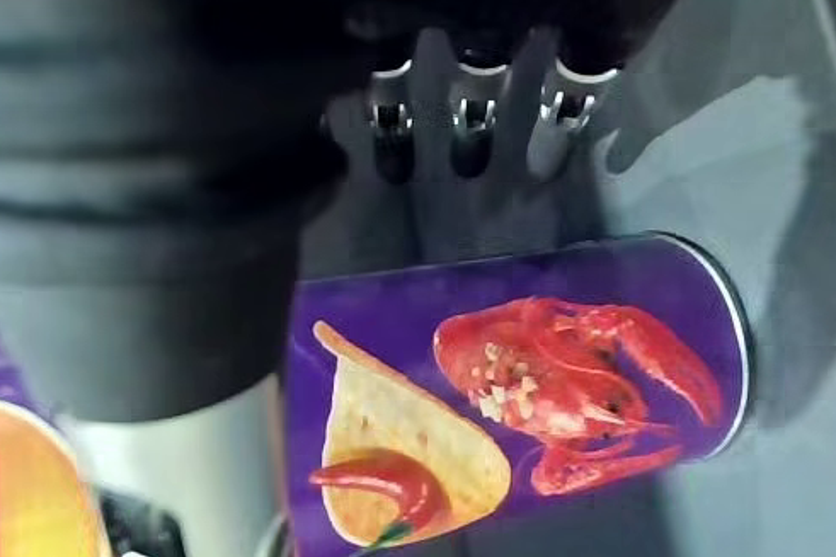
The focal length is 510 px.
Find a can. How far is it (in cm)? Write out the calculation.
Pixel: (462, 396)
Edges: (495, 260), (530, 511)
Apparent size = sqrt((530 - 495)^2 + (511 - 260)^2) = 253 px
Real size: about 5.7 cm
Depth = focal length * real size / apparent size = 510 * 5.7 / 253 = 11.5 cm
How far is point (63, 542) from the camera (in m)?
0.079
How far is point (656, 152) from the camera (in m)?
0.155
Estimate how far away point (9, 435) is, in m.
0.080
